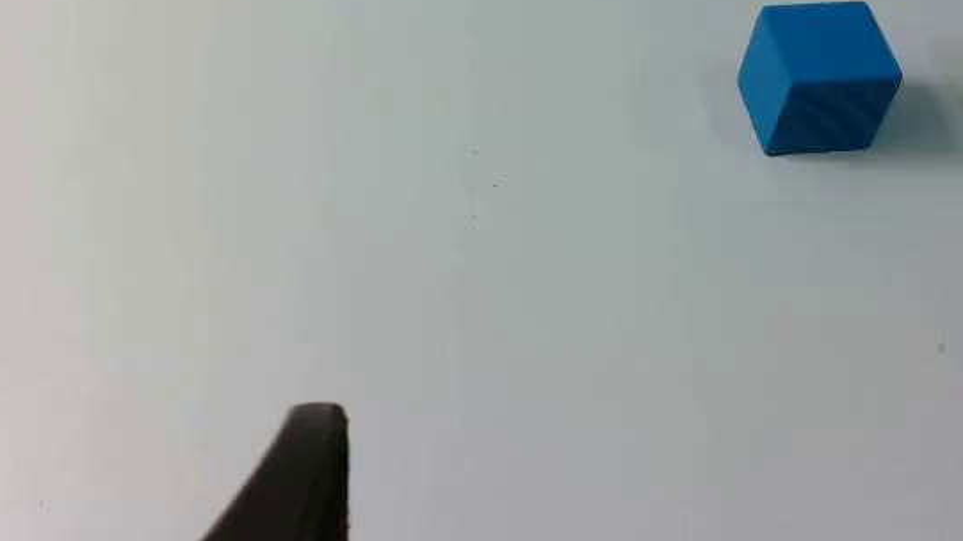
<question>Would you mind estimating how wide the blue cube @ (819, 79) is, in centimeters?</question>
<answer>Approximately 7.8 cm.</answer>
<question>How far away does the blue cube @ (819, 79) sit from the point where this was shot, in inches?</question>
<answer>Approximately 19.0 in.</answer>
